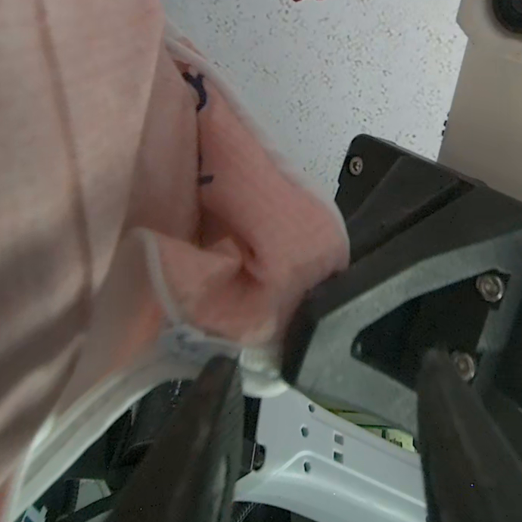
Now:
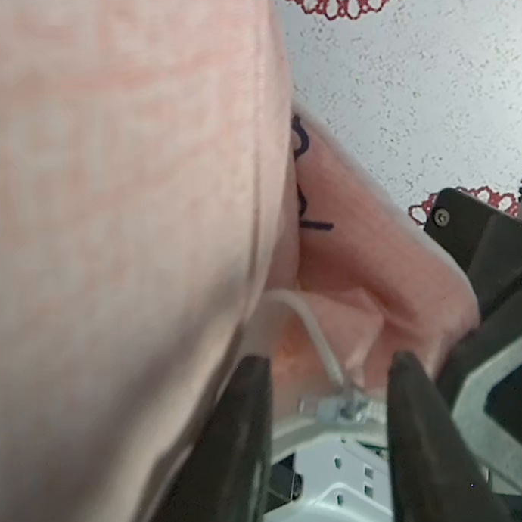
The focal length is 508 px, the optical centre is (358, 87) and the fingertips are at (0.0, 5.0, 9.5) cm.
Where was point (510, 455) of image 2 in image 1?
[399, 401]
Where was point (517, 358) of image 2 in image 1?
[391, 299]
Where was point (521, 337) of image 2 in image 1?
[395, 276]
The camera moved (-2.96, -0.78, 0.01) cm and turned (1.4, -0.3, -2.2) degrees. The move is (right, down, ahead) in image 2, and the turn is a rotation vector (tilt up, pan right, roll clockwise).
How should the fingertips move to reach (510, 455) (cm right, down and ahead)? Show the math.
Same point in image 1: (399, 401)
Lens distortion: small
With the camera's turn undone = (399, 401) rotated by (-1.4, 0.3, 2.2) degrees = (390, 420)
Shift in x = 390 - 510 = -120 px
Pixels from centre = 390 - 358 = 32 px
Depth = (focal length * move right - pixels from centre * move ahead) / shift = (508 * (-2.96) - 32 * 0.01) / (-120) = (-1503.68 - 0.32) / (-120) = -1504 / (-120) = 12.5 cm
Right of the camera ≈ 3.8 cm
Down from the camera ≈ 8.5 cm
Offset = (right, down, depth) - fingertips = (3.8, 8.5, 12.5) - (0.0, 5.0, 9.5) = (3.8, 3.5, 3.0) cm
Between the fingers? no
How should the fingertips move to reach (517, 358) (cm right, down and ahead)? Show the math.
Same point in image 1: (391, 299)
Lens distortion: small
With the camera's turn undone = (391, 299) rotated by (-1.4, 0.3, 2.2) degrees = (386, 315)
Shift in x = 386 - 517 = -131 px
Pixels from centre = 386 - 358 = 28 px
Depth = (focal length * move right - pixels from centre * move ahead) / shift = (508 * (-2.96) - 28 * 0.01) / (-131) = (-1503.68 - 0.28) / (-131) = -1503.96 / (-131) = 11.5 cm
Right of the camera ≈ 3.6 cm
Down from the camera ≈ 5.8 cm
Offset = (right, down, depth) - fingertips = (3.6, 5.8, 11.5) - (0.0, 5.0, 9.5) = (3.6, 0.8, 2.0) cm
Between the fingers? maybe
